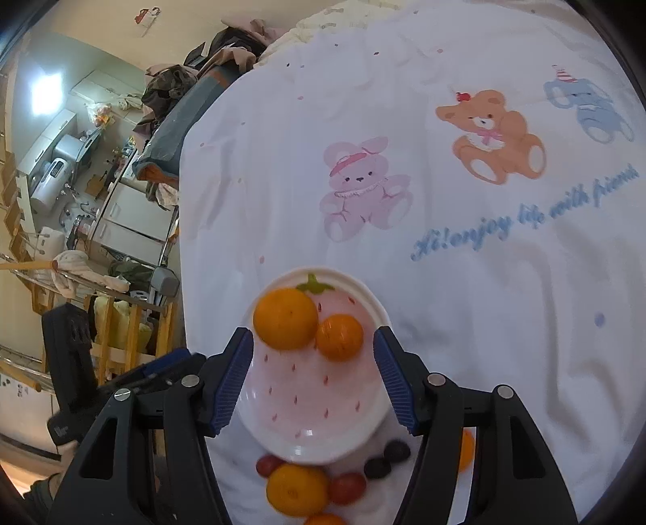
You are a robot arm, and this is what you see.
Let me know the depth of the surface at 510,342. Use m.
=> Depth: 0.132 m.
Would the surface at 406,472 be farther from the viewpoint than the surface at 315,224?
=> no
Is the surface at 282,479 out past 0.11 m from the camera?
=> yes
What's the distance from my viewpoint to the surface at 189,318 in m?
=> Around 0.384 m.
